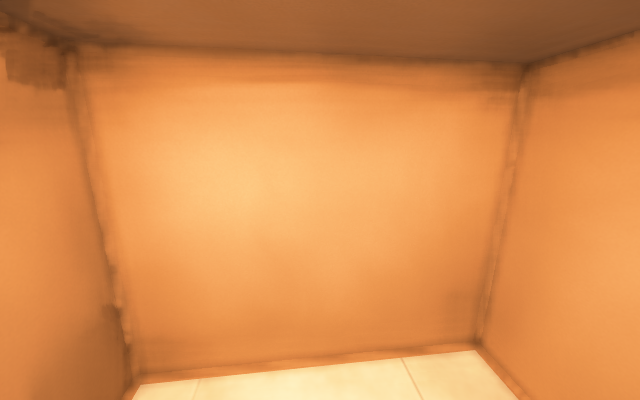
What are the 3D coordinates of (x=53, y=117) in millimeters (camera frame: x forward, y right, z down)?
(474, -506, -156)

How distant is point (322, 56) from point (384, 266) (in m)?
0.567

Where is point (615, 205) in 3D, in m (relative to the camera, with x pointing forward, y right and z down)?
(0.471, 0.557, 0.010)

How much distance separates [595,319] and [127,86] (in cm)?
108.5

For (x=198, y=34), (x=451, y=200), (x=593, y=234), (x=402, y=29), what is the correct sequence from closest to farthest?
(x=402, y=29), (x=198, y=34), (x=593, y=234), (x=451, y=200)

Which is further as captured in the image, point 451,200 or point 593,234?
point 451,200

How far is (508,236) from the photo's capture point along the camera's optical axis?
70.4 centimetres

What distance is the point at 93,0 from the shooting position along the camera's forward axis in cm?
34.6

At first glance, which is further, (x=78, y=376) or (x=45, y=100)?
(x=78, y=376)

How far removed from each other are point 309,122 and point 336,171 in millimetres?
137

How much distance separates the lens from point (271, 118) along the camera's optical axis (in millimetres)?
587

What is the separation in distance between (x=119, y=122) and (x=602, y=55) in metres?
0.998

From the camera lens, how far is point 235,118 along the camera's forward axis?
577mm

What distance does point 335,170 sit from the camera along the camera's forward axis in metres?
0.635

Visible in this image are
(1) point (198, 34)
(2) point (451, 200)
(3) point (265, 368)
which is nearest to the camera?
(1) point (198, 34)

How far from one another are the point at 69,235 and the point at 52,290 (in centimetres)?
10.4

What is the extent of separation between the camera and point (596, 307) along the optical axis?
50.4 cm

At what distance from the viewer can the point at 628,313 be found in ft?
1.497

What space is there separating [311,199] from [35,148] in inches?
20.79

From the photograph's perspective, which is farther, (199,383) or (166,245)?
(199,383)

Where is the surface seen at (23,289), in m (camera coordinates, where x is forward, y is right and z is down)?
(0.414, -0.491, 0.148)

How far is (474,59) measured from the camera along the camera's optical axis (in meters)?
0.590

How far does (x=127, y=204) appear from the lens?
0.593 metres
